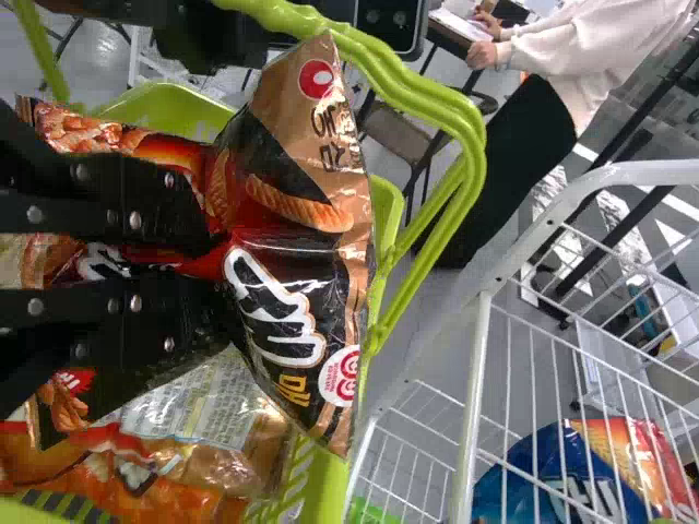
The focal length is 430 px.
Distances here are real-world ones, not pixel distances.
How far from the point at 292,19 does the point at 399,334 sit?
156.8cm

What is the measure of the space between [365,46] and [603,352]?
2233 mm

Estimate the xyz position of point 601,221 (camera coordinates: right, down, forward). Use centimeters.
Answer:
(196.1, -30.6, 339.6)

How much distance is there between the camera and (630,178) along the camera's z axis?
33.1cm

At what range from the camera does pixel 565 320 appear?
7.202 feet

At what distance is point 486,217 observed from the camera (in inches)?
71.53

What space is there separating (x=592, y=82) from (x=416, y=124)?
0.745 m

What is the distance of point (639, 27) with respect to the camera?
131.6 cm

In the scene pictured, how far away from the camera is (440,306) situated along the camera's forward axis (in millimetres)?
1873

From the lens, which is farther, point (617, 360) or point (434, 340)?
point (617, 360)

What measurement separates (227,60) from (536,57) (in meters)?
1.403

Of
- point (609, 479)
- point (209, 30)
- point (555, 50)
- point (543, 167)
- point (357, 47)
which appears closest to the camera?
point (357, 47)

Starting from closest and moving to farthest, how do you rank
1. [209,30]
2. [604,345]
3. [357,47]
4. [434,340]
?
[357,47] < [209,30] < [434,340] < [604,345]

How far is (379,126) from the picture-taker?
199.5cm

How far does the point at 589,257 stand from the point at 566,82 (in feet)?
3.546

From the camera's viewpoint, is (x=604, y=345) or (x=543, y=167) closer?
(x=543, y=167)

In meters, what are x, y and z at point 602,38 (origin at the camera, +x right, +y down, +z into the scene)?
(0.771, -0.689, 1.324)

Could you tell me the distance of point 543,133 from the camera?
1584mm

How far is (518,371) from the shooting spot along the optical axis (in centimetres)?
180.0

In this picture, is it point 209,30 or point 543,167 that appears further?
point 543,167

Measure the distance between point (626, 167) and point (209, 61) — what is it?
31.2 cm

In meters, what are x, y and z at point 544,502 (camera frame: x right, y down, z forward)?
(0.168, 0.215, 0.376)

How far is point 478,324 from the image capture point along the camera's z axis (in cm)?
39.8
